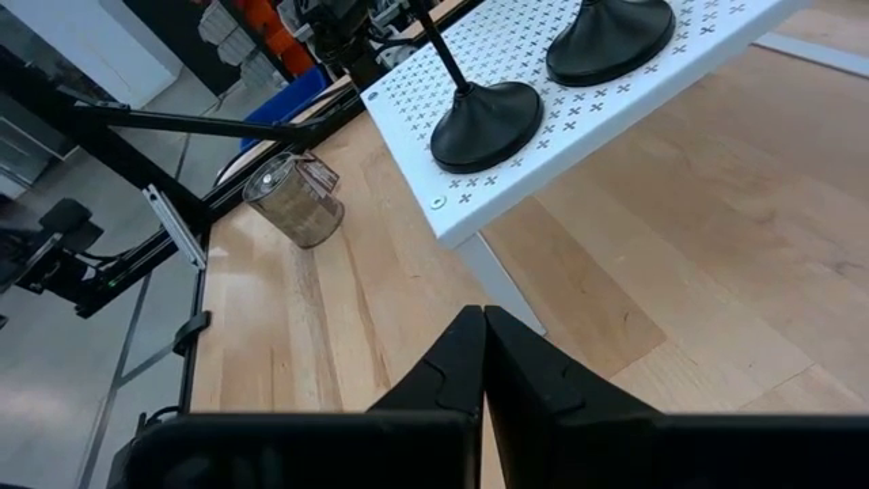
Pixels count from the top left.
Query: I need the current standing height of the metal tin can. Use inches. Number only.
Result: 3.5
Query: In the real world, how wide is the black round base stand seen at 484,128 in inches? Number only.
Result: 2.4
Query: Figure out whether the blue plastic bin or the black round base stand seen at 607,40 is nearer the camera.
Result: black round base stand
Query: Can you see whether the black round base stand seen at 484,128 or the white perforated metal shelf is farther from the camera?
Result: white perforated metal shelf
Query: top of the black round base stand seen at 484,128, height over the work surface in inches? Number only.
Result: 6.4
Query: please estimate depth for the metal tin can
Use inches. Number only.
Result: 19.7
